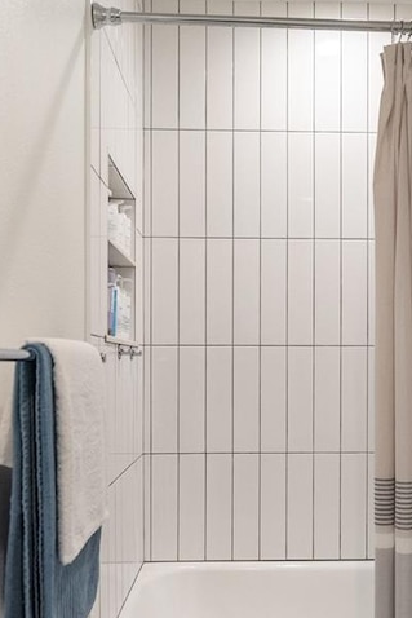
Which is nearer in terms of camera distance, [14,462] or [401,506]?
[14,462]

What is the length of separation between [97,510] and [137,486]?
3.70ft

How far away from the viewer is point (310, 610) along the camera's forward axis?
86.4 inches

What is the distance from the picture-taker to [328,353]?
92.6 inches

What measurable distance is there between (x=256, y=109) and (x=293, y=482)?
1.39m

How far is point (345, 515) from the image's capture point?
7.48 ft

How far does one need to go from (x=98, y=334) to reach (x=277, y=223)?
102cm

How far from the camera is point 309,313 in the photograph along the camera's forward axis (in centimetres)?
237

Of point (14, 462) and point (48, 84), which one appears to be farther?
point (48, 84)

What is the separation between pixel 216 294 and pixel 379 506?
1105 mm

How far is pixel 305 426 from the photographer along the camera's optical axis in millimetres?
2327

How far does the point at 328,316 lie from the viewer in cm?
236

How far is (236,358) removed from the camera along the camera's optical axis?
2.36 metres

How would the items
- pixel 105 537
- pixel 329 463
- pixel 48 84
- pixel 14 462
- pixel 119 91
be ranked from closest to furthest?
pixel 14 462
pixel 48 84
pixel 105 537
pixel 119 91
pixel 329 463

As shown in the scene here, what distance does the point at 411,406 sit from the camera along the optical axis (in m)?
1.49

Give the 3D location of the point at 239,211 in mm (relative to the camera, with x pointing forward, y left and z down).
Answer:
(2408, -131, -353)

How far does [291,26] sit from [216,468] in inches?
58.0

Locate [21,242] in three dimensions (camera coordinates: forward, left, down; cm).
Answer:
(111, 31, -11)

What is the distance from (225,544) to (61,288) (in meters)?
1.37

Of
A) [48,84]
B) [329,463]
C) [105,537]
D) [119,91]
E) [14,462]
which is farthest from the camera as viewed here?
[329,463]

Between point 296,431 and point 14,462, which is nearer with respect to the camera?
point 14,462

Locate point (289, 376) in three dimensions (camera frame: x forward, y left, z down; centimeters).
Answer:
(235, -32, 26)

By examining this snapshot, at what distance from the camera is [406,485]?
1.47 meters
